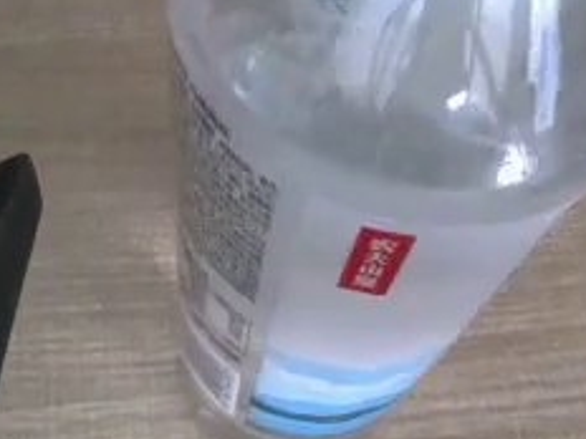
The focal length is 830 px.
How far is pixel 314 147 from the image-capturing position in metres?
0.077

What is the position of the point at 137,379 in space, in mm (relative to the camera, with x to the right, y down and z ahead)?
(-38, 40, 202)

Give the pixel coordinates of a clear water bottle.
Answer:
(410,97)

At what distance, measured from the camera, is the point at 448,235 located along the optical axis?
3.30 inches

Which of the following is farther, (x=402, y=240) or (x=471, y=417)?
(x=471, y=417)

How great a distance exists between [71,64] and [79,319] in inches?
3.20

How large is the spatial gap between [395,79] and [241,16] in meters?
0.017

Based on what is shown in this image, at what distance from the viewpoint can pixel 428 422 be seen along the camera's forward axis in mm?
205

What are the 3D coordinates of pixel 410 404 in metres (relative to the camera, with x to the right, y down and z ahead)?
(0.030, 0.047, 0.207)

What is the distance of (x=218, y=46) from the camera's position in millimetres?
81

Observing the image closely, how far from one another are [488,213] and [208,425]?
0.129 m

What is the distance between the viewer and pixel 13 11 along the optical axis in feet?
0.821

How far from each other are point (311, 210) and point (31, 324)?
142 millimetres

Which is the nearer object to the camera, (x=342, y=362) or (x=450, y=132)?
(x=450, y=132)

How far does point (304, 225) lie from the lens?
0.087 metres

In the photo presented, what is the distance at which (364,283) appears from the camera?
95 millimetres

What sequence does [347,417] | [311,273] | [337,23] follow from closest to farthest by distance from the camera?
[337,23]
[311,273]
[347,417]

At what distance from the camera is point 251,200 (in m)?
0.089
